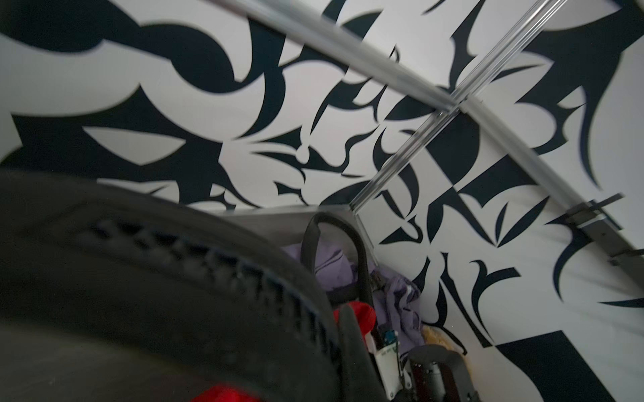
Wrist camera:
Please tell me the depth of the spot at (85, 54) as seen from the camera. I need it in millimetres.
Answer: 250 mm or so.
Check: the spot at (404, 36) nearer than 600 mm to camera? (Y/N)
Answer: Y
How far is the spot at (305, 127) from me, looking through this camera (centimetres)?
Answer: It's roughly 45.9 cm from the lens.
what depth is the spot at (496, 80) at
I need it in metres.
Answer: That's 0.510 m.
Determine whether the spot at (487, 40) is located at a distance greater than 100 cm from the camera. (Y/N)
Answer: N
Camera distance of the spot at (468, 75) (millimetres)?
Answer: Roughly 515 mm from the viewpoint.
